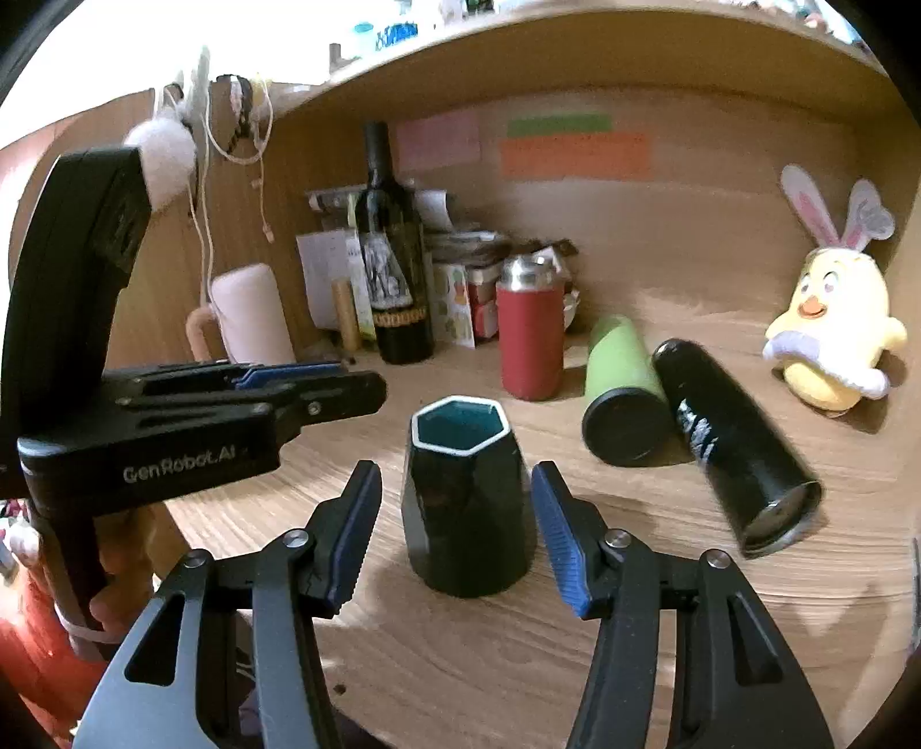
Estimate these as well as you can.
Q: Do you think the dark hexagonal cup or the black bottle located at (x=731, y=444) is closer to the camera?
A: The dark hexagonal cup
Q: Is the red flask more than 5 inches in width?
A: No
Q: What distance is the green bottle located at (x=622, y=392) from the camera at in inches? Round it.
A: ~8 inches
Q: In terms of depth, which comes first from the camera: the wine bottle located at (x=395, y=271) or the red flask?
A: The red flask
